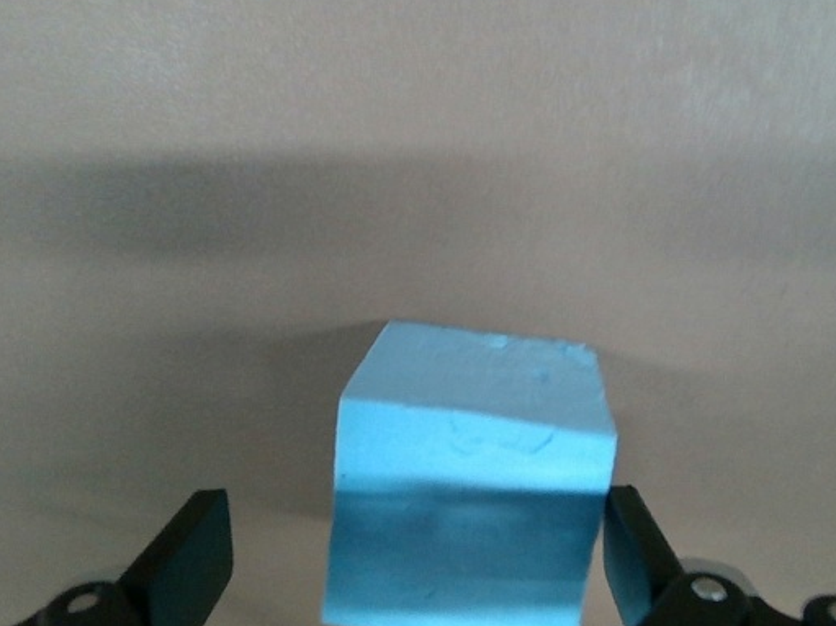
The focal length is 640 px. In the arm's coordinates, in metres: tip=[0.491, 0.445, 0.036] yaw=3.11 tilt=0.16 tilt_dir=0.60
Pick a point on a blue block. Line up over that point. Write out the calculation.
Blue block: at (471, 504)
Going straight down, the gripper lands at: (417, 499)
Offset right in the image ~ 0.018 m
Offset up in the image ~ 0.016 m
Image right, in the arm's axes = (cos(yaw), sin(yaw)) = (cos(3.11), sin(3.11)) = (-1.000, 0.032)
Image up, in the arm's axes = (-sin(yaw), cos(yaw)) = (-0.032, -1.000)
Move = offset right * image right + offset up * image up = 0.018 * (-1.000, 0.032) + 0.016 * (-0.032, -1.000) = (-0.019, -0.015) m
New position = tip + move = (0.491, 0.445) + (-0.019, -0.015) = (0.472, 0.430) m
Length of the move = sqrt((-0.019)**2 + (-0.015)**2) = 0.024 m
Lined up to begin with (within 0.02 m)? 0.024 >= 0.02, so no
